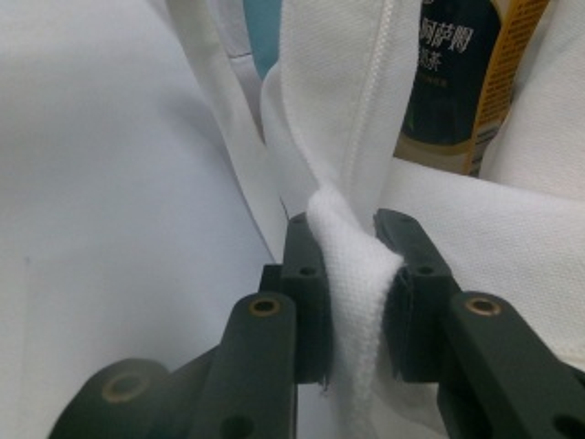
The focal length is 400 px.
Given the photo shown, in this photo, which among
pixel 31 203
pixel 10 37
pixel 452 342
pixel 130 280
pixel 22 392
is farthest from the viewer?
pixel 10 37

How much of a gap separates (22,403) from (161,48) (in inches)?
11.74

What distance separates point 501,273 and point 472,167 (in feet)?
0.240

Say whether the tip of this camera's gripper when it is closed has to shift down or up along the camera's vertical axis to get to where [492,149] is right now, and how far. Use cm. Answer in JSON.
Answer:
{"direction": "up", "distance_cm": 4.0}

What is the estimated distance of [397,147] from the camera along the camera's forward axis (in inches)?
7.88

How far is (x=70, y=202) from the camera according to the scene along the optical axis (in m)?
0.225

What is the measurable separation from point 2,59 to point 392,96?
393 millimetres

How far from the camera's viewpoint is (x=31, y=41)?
382mm

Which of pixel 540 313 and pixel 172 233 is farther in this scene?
pixel 172 233

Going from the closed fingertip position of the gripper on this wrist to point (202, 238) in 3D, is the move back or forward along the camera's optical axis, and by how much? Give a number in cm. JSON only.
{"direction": "forward", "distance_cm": 8.6}

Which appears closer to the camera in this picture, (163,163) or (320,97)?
(320,97)

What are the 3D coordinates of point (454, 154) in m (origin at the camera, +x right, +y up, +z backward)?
(0.077, 0.031, -0.183)

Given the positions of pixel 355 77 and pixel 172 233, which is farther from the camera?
pixel 172 233

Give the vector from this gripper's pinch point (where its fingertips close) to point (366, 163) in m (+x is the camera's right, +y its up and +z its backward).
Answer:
(0.006, 0.022, -0.001)

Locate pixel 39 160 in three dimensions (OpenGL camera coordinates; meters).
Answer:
(-0.157, 0.037, -0.254)

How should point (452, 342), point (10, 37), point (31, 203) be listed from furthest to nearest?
1. point (10, 37)
2. point (31, 203)
3. point (452, 342)

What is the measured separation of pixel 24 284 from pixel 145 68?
0.208 metres

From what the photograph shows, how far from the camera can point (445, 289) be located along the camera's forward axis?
0.243 feet

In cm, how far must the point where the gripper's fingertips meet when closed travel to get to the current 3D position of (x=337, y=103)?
4.0

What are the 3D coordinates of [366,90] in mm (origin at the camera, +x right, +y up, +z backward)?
(20, 34, -104)

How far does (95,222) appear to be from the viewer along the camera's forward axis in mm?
212

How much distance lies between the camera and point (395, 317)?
80 millimetres

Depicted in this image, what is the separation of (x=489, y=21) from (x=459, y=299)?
0.119m

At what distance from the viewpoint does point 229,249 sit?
191mm

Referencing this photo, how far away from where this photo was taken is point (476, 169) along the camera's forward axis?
0.192 metres

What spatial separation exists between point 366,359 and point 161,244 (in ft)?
0.472

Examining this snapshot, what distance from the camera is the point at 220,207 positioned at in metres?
0.212
